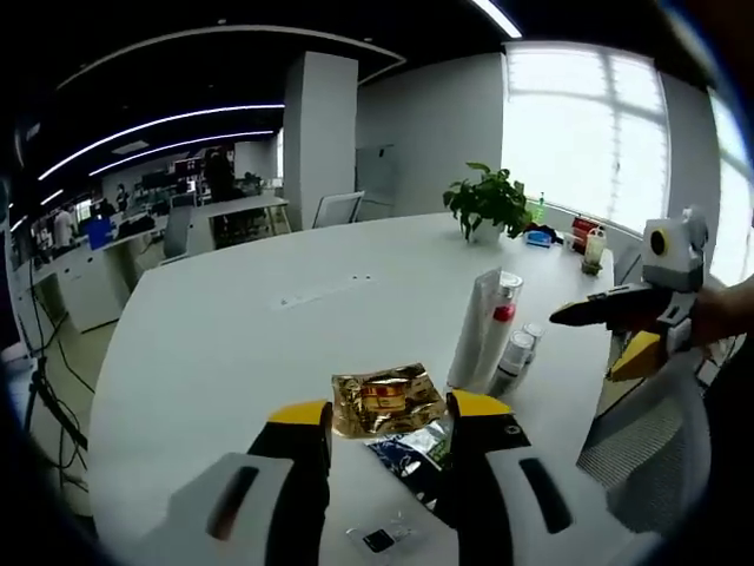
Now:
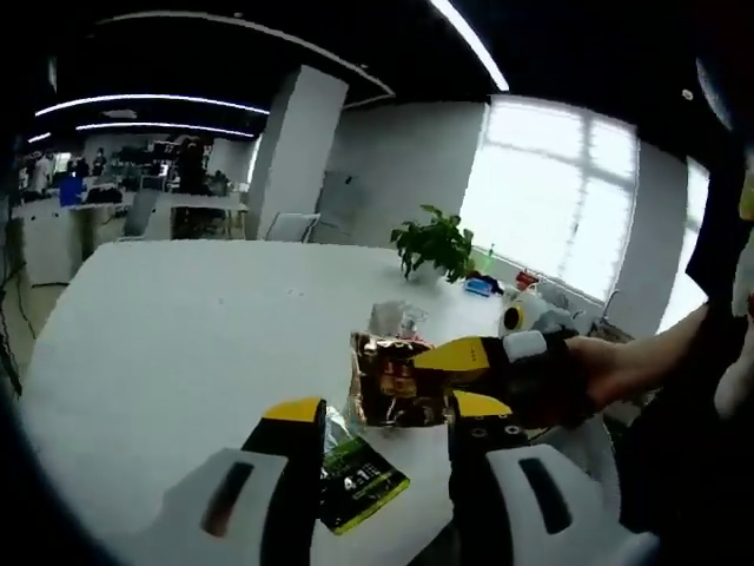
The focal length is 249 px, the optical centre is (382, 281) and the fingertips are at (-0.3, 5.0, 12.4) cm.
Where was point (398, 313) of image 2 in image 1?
[498, 282]
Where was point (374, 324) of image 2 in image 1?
[476, 299]
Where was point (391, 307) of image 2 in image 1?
[492, 278]
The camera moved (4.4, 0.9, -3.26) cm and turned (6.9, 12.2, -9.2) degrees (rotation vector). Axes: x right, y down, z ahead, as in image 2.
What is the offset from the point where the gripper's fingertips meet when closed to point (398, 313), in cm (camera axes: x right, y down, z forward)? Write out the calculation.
Same point in image 1: (498, 282)
Lens distortion: too large to triangulate
Depth ≈ 29.4 cm
Right of the camera = (x - centre x) × depth / focal length = (398 - 382) × 29.4 / 249 = 1.9 cm
Down from the camera = (y - centre y) × depth / focal length = (313 - 281) × 29.4 / 249 = 3.8 cm
Offset = (right, down, depth) - fingertips = (1.9, 3.8, 29.4) - (-0.3, 5.0, 12.4) = (2.2, -1.2, 17.0) cm
Would the fingertips close on that exact spot? no
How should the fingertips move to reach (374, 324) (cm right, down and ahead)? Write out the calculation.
Same point in image 1: (476, 299)
Lens distortion: too large to triangulate
Depth ≈ 26.6 cm
Right of the camera = (x - centre x) × depth / focal length = (374 - 382) × 26.6 / 249 = -0.9 cm
Down from the camera = (y - centre y) × depth / focal length = (324 - 281) × 26.6 / 249 = 4.6 cm
Offset = (right, down, depth) - fingertips = (-0.9, 4.6, 26.6) - (-0.3, 5.0, 12.4) = (-0.6, -0.4, 14.2) cm
Would the fingertips close on that exact spot? no
